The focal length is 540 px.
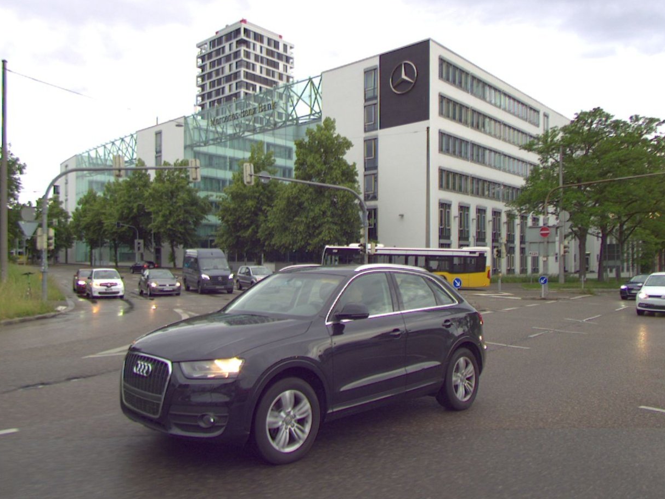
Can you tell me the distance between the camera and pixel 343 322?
485 cm

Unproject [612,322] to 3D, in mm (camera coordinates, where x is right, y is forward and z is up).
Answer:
(7693, 15976, -1961)

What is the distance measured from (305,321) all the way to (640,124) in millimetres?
49447

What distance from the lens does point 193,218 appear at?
71693 mm

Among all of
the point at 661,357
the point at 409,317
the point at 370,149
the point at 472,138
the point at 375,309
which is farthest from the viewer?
the point at 472,138

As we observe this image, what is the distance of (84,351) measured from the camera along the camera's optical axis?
1004 centimetres

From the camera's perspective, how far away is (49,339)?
11.7m

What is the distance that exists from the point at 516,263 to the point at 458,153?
18.1 m

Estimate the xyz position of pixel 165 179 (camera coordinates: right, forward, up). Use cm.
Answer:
(-2131, 6801, 868)

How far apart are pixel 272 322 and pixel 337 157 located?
46614 mm

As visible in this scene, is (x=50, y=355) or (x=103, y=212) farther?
(x=103, y=212)

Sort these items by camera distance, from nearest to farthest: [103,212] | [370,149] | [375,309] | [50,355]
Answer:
[375,309], [50,355], [370,149], [103,212]

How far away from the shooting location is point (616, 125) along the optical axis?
4922 centimetres

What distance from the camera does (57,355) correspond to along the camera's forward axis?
9.42 metres

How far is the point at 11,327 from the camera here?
50.3ft

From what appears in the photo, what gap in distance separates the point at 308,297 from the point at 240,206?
48.4 m

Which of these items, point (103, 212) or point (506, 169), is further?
point (103, 212)

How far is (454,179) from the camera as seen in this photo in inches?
2190

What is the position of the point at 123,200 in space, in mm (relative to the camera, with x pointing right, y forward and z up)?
(-27984, 70459, 6325)

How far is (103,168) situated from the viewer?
2286cm

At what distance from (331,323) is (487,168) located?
60215mm

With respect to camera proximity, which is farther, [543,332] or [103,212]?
[103,212]

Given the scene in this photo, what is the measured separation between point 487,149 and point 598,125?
1354cm
